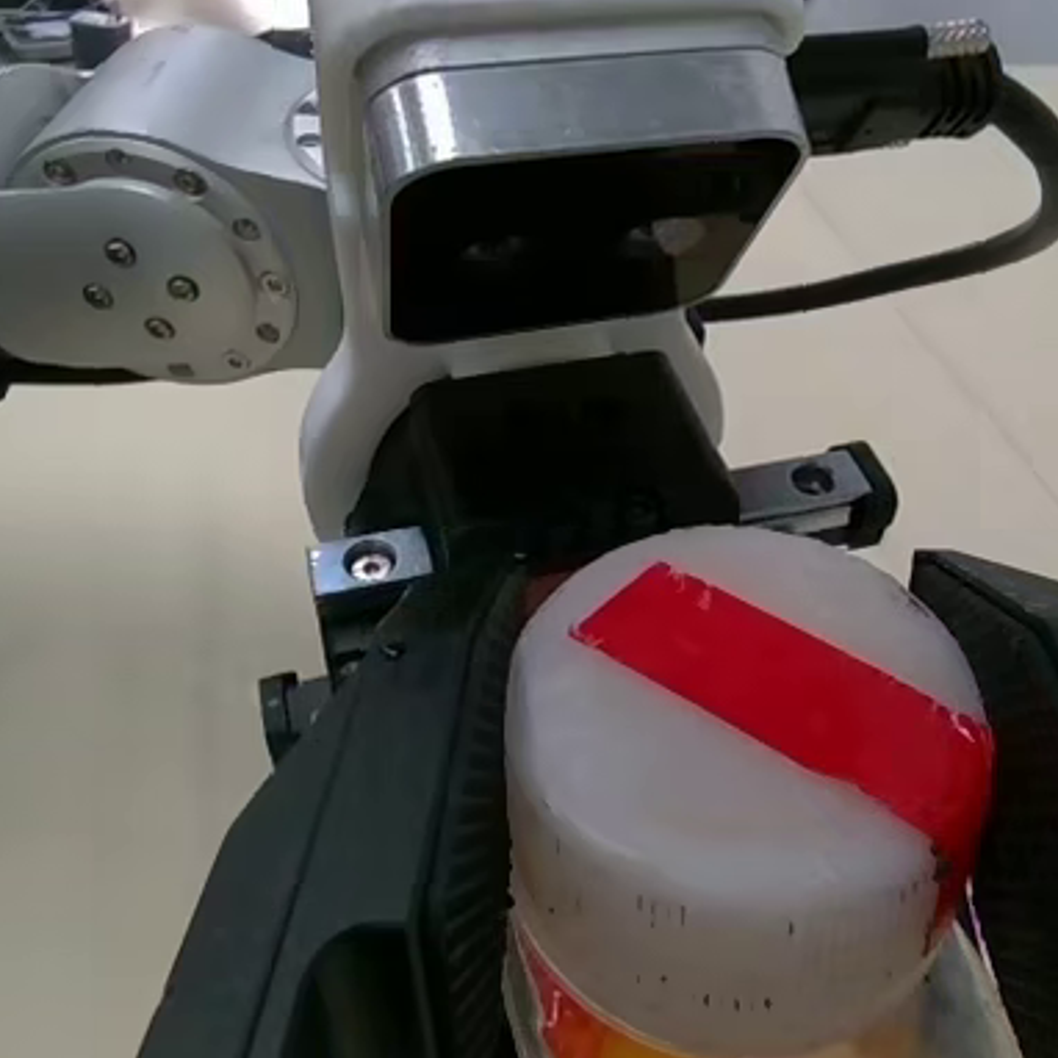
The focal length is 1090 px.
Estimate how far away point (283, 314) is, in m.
0.199
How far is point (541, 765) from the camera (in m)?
0.080
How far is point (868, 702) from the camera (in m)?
0.081
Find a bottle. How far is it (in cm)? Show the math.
Position in the image: (743, 859)
Edges: (513, 837), (979, 837)
Size in pixels = 979 - 513 = 466 px
True size ≈ 3.4 cm
Distance = focal length * true size / size in pixels = 1090 * 3.4 / 466 = 8.0 cm
